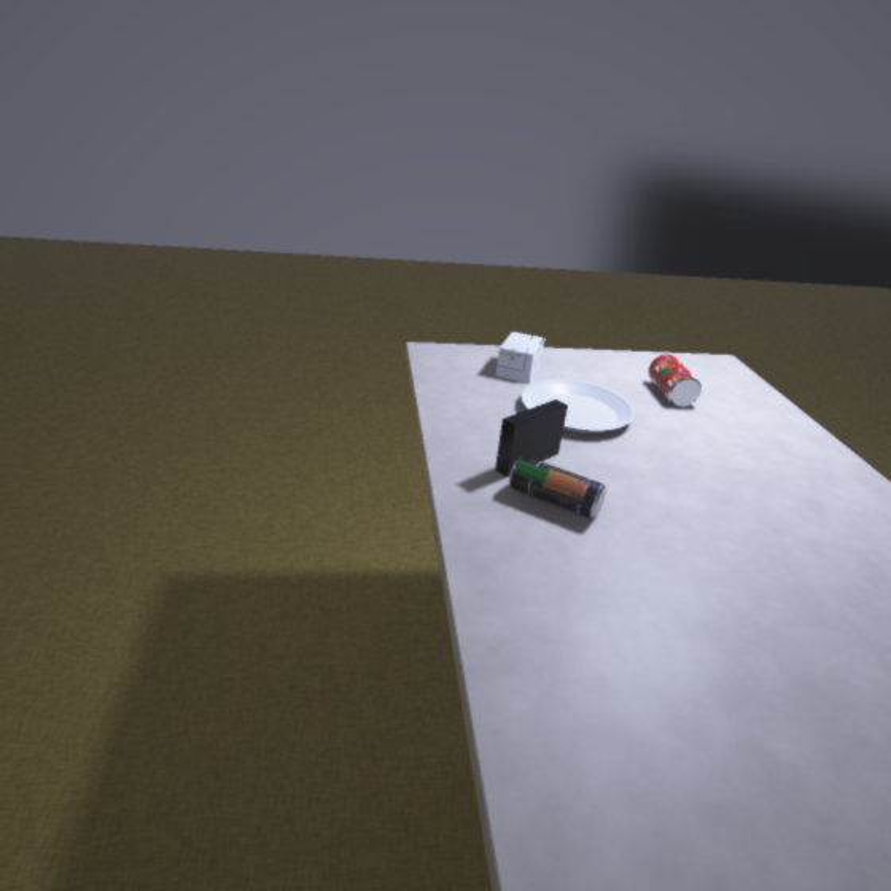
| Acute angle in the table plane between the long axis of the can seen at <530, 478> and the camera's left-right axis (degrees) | 30 |
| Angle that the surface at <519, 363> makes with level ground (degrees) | 90 |
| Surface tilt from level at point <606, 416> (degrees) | 2 |
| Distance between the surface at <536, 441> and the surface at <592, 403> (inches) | 11.5 |
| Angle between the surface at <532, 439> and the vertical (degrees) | 0 |
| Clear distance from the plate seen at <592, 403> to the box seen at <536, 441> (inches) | 2.2 |
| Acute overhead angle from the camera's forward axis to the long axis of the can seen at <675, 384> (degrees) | 8 |
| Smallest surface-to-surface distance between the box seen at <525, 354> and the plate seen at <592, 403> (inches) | 1.3 |
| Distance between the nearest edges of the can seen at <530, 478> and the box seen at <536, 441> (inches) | 0.6 |
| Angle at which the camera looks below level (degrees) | 30 |
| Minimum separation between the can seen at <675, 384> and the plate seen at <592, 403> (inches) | 3.7 |
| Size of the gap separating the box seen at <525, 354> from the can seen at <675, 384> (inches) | 8.8 |
